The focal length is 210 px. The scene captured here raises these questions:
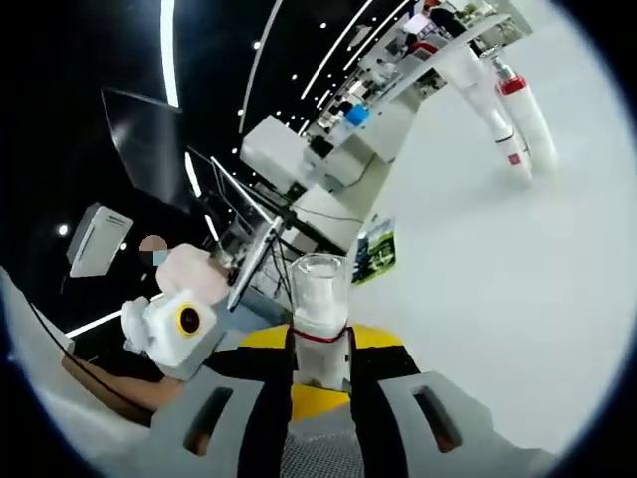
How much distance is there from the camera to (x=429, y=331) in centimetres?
20.3

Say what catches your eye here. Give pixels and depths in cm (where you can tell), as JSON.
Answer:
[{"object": "red-capped bottle", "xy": [525, 119]}, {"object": "leaflet", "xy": [373, 249], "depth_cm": 42.8}, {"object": "white bottle", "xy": [476, 85]}]

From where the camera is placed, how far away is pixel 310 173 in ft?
15.193

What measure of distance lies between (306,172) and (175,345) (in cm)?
476.0

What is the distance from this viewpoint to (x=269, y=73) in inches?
120.59

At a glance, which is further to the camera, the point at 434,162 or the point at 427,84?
the point at 427,84

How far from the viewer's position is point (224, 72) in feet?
7.009

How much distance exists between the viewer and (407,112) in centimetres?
222.0

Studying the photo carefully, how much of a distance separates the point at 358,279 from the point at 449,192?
0.240 metres

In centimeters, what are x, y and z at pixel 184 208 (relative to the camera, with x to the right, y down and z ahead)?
(-59.7, -11.6, 78.7)

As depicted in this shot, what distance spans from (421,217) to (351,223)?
1.870 meters

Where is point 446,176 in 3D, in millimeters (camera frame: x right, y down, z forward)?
(249, -115, 352)

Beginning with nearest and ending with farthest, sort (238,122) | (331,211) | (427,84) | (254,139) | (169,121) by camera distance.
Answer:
(169,121)
(331,211)
(427,84)
(238,122)
(254,139)

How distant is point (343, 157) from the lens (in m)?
3.635

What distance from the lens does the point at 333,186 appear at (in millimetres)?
4595

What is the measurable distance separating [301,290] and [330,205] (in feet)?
6.724

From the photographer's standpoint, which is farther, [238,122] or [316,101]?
[316,101]

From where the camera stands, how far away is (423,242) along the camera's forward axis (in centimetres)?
31.1
